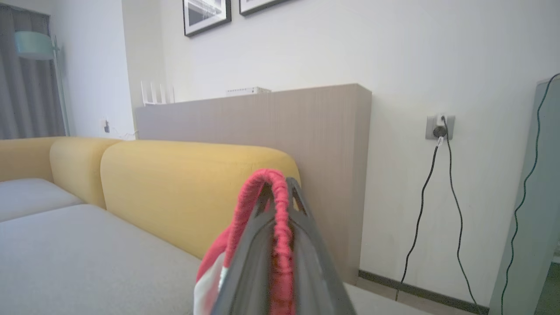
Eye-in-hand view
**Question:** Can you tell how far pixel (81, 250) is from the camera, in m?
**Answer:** 0.660 meters.

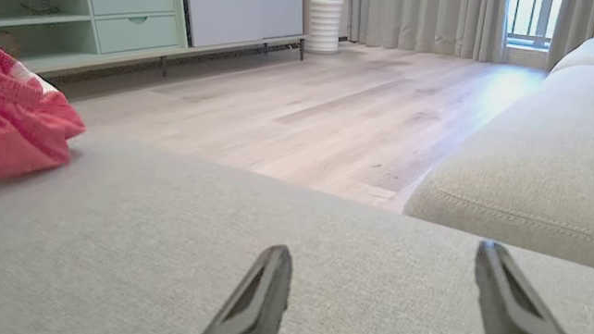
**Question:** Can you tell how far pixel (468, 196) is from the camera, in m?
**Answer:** 0.484 meters.

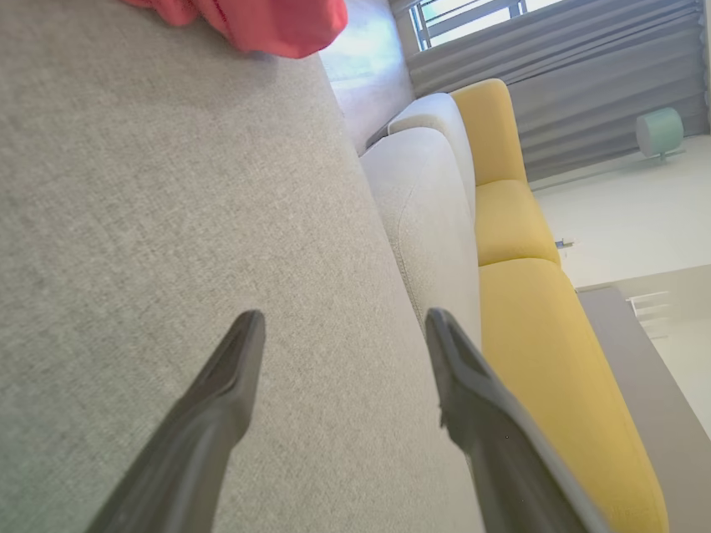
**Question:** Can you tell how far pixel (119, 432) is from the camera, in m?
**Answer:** 0.113 meters.

